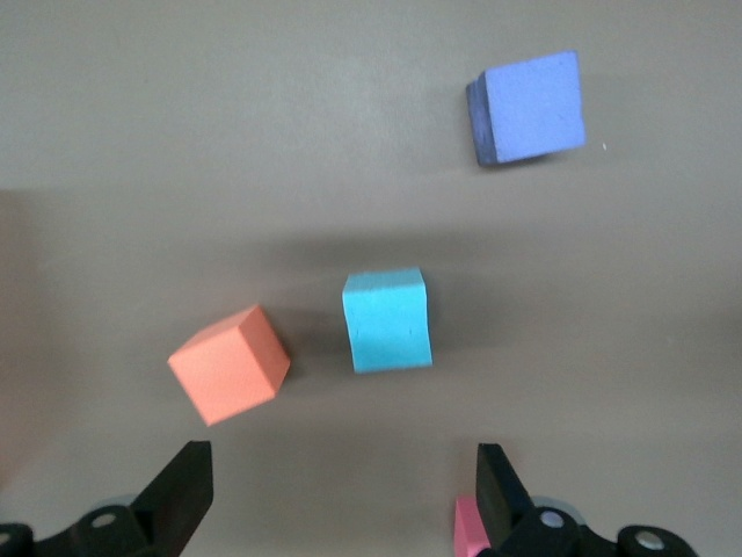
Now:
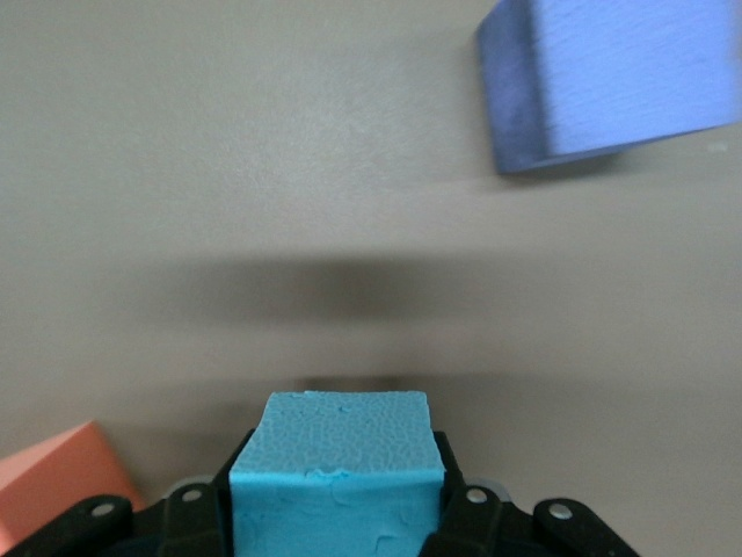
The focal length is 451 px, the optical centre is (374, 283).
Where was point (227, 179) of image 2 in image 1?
[331, 170]
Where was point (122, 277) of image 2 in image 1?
[274, 225]
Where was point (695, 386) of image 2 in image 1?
[593, 284]
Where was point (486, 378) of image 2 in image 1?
[473, 280]
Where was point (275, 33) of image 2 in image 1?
[357, 90]
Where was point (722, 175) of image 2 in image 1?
[607, 163]
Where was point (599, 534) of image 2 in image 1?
on the gripper
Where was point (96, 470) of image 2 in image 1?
[265, 327]
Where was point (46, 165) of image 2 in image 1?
[235, 165]
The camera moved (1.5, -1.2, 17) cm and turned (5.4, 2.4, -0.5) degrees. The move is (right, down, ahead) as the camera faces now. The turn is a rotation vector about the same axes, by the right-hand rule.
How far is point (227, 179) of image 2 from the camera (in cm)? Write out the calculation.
In image 1: (331, 170)
Lens distortion: small
With the camera's turn undone = (331, 170) rotated by (-5.4, -2.4, 0.5) degrees = (314, 213)
Parallax in x = 314 − 227 = 87 px
Pixels from centre = 314 − 374 = -60 px
Depth = (focal length × move right − pixels from centre × move ahead) / parallax = (451 × 1.5 − (-60) × 17) / 87 = (676.5 − (-1020)) / 87 = 1696.5 / 87 = 19.5 cm
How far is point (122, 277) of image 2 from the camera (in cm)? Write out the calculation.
In image 1: (274, 225)
Lens distortion: small
With the camera's turn undone = (274, 225) rotated by (-5.4, -2.4, 0.5) degrees = (255, 266)
Parallax in x = 255 − 122 = 133 px
Pixels from centre = 255 − 374 = -119 px
Depth = (focal length × move right − pixels from centre × move ahead) / parallax = (451 × 1.5 − (-119) × 17) / 133 = (676.5 − (-2023)) / 133 = 2699.5 / 133 = 20.3 cm
